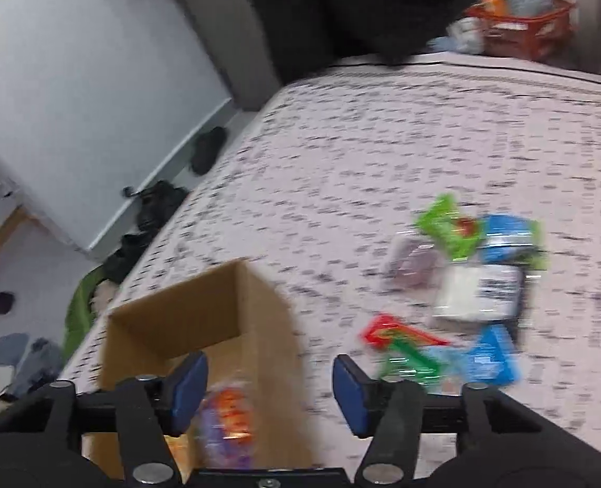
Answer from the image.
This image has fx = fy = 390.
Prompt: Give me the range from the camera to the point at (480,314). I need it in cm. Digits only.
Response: 27

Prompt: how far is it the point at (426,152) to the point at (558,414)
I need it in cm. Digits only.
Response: 31

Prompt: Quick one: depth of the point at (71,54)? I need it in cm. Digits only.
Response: 108

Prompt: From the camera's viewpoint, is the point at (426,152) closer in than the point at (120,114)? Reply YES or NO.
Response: YES

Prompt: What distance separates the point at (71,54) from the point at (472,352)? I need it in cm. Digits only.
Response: 143

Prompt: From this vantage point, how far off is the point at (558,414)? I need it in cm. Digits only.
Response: 21

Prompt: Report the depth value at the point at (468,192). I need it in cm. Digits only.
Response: 37

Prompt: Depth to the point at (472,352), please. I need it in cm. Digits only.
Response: 25

